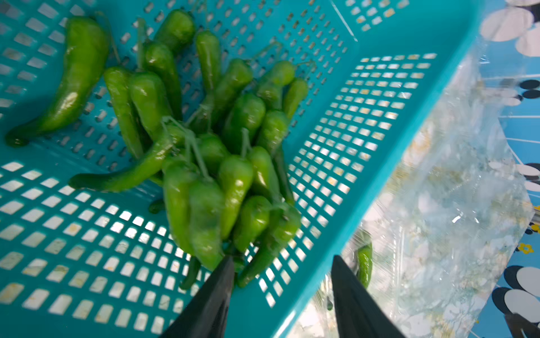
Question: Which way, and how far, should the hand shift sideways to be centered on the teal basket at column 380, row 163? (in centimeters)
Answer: 8.5 to the right

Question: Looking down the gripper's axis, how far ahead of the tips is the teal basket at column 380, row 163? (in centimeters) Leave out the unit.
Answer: 7.6

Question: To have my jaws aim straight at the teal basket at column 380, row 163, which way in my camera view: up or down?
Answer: up

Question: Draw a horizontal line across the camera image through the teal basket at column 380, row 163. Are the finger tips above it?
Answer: no

